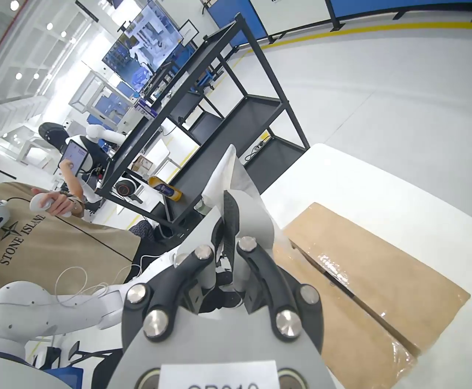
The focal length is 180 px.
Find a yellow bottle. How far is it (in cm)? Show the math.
Pixel: (166, 189)
Edge pixels: (148, 179), (180, 198)
Size in pixels = √((180 − 148)² + (198 − 179)²) = 37 px
Physical size ≈ 17.8 cm
Distance from the camera = focal length × physical size ÷ size in pixels = 180 × 17.8 ÷ 37 = 86.6 cm
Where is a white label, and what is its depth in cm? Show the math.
Pixel: (259, 374)
Edge pixels: (160, 374), (277, 374)
Size in pixels = 277 − 160 = 117 px
Physical size ≈ 3.1 cm
Distance from the camera = focal length × physical size ÷ size in pixels = 180 × 3.1 ÷ 117 = 4.8 cm
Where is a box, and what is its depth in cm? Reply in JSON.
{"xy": [408, 297], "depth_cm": 25.2}
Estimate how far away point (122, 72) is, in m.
3.344
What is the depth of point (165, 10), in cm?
297.8
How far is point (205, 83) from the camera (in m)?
3.784
